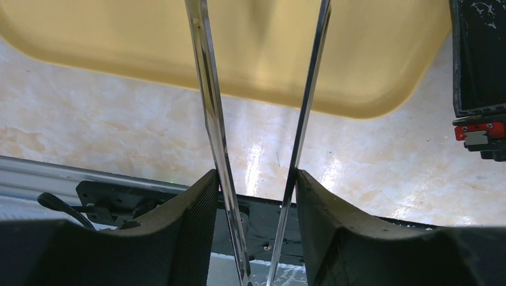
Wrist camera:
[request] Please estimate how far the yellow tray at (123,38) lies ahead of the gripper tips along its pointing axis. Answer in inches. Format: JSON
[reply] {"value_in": 3.9}
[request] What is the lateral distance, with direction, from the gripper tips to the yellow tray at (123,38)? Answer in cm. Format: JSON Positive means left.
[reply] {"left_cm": 9.9}
